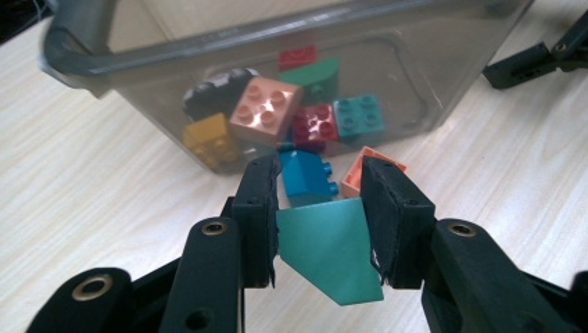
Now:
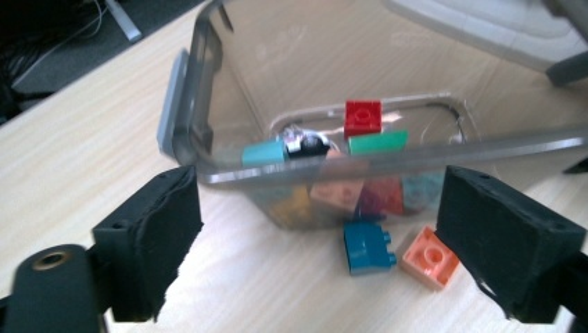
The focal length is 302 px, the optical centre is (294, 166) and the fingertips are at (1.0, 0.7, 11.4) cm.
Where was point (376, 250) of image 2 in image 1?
[314, 177]
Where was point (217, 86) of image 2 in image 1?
[121, 14]
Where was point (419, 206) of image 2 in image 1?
[355, 132]
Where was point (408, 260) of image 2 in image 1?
[351, 184]
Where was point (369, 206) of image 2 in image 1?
[301, 134]
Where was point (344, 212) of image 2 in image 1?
[270, 139]
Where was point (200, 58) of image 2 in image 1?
out of view
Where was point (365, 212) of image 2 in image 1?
[299, 143]
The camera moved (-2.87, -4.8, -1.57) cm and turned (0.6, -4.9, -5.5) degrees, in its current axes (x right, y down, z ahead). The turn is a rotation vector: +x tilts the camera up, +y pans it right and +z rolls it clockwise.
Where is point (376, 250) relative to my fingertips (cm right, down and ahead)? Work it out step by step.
In image 1: (314, 177)
Lens distortion: small
Corrected for the turn = (314, 177) rotated by (-0.6, 4.9, 5.5) degrees = (339, 183)
Shift in y = 183 - 250 = -67 px
Pixels from centre = 183 - 166 = 17 px
Depth = (focal length * move down - pixels from centre * move ahead) / shift = (302 * (-4.8) - 17 * (-1.57)) / (-67) = (-1449.6 - (-26.69)) / (-67) = -1422.91 / (-67) = 21.2 cm
Right of the camera = (x - centre x) * depth / focal length = (376 - 294) * 21.2 / 302 = 5.8 cm
Down from the camera = (y - centre y) * depth / focal length = (250 - 166) * 21.2 / 302 = 5.9 cm
Offset = (right, down, depth) - fingertips = (5.8, 5.9, 21.2) - (1.0, 0.7, 11.4) = (4.8, 5.2, 9.8) cm
Would the fingertips close on that exact spot? no
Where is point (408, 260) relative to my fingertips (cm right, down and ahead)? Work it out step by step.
In image 1: (351, 184)
Lens distortion: small
Corrected for the turn = (351, 184) rotated by (-0.6, 4.9, 5.5) degrees = (376, 194)
Shift in y = 194 - 260 = -66 px
Pixels from centre = 194 - 166 = 28 px
Depth = (focal length * move down - pixels from centre * move ahead) / shift = (302 * (-4.8) - 28 * (-1.57)) / (-66) = (-1449.6 - (-43.96)) / (-66) = -1405.64 / (-66) = 21.3 cm
Right of the camera = (x - centre x) * depth / focal length = (408 - 294) * 21.3 / 302 = 8.0 cm
Down from the camera = (y - centre y) * depth / focal length = (260 - 166) * 21.3 / 302 = 6.6 cm
Offset = (right, down, depth) - fingertips = (8.0, 6.6, 21.3) - (1.0, 0.7, 11.4) = (7.0, 5.9, 9.9) cm
Would the fingertips close on that exact spot? no
